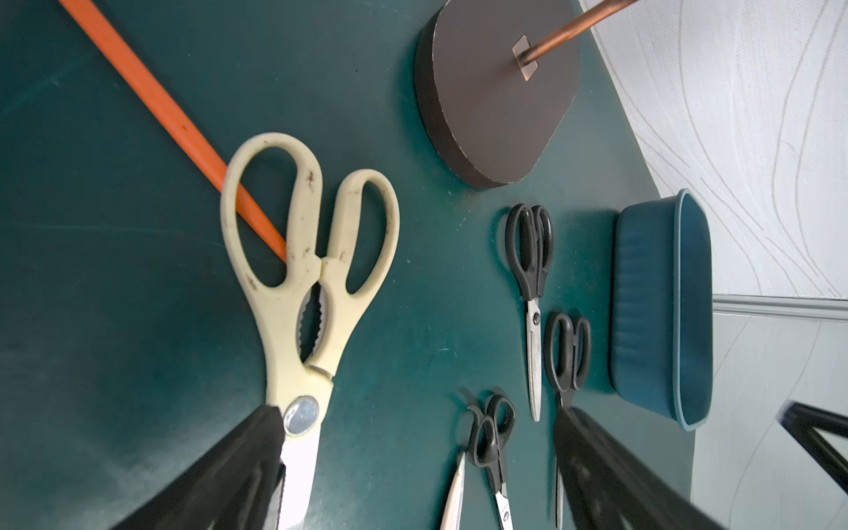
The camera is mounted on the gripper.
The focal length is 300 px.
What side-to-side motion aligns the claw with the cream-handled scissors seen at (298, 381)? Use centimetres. left 5.1 centimetres
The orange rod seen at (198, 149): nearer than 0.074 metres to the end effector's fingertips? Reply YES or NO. NO
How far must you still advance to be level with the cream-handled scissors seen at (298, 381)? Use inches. roughly 1.0 inches
